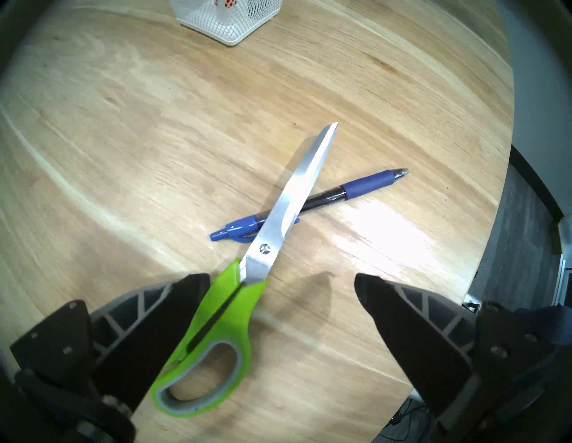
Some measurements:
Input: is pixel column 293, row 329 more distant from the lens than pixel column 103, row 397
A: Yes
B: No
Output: A
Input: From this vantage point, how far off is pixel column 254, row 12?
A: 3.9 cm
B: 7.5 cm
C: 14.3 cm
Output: C
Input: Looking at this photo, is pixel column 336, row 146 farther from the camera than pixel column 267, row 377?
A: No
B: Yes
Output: B
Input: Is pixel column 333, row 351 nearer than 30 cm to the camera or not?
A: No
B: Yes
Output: B
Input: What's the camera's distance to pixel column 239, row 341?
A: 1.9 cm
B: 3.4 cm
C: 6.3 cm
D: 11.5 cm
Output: D
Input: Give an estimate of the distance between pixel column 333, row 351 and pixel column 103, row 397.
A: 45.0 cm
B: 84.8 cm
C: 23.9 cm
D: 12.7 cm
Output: D
